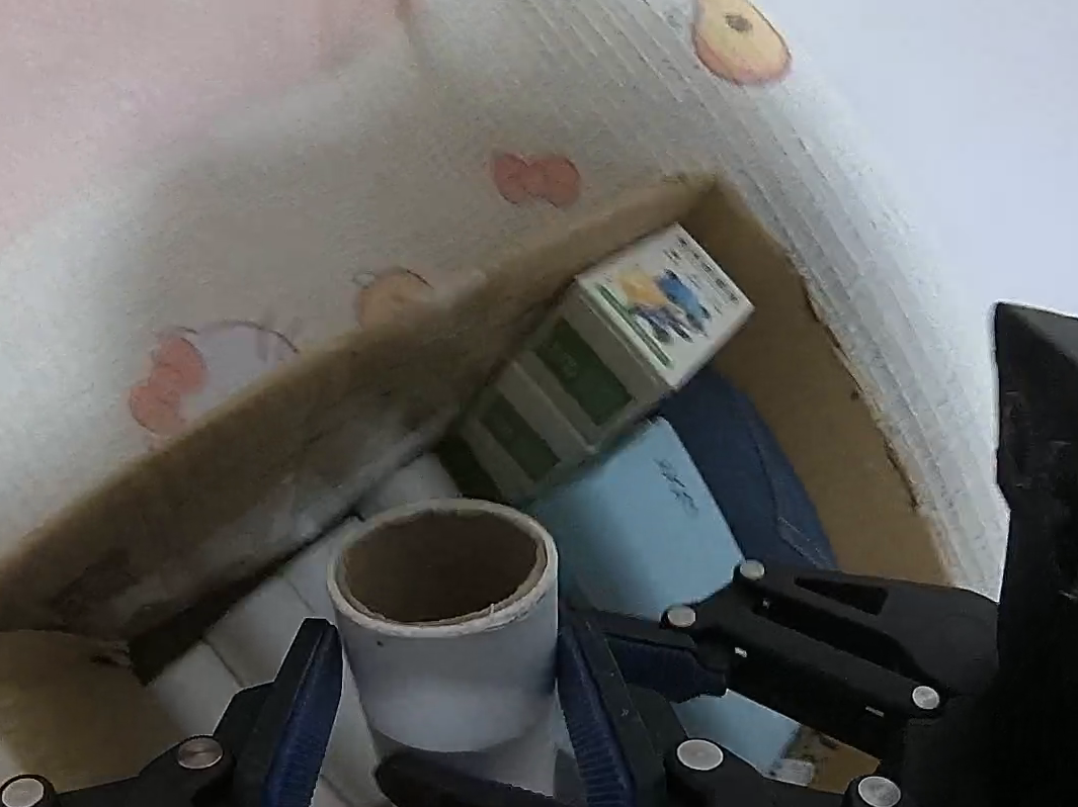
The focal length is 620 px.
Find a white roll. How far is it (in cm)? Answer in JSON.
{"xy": [446, 587], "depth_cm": 14.4}
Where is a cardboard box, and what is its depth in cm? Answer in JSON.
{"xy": [42, 645], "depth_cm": 10.5}
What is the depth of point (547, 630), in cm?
11.3
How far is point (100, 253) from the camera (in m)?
0.279
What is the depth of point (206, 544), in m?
0.161
